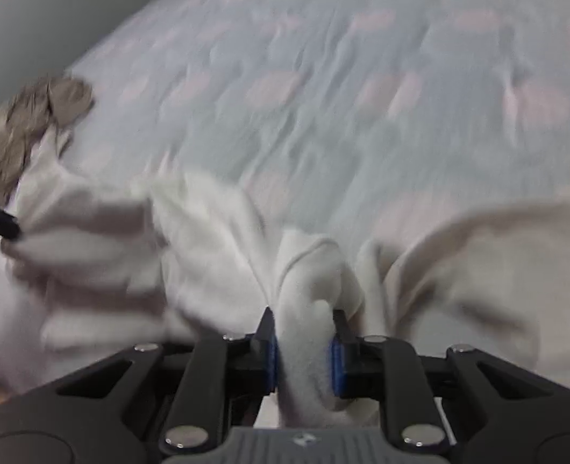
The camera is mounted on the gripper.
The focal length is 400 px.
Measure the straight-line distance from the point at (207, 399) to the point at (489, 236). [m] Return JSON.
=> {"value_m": 0.236}
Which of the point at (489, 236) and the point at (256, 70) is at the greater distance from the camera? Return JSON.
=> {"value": "point at (256, 70)"}
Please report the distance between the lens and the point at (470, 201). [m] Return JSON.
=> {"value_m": 0.273}
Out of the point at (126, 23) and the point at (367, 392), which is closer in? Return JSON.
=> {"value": "point at (367, 392)"}
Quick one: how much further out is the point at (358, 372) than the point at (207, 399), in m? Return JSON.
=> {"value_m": 0.021}
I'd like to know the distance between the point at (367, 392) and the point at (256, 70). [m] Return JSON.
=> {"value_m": 0.482}
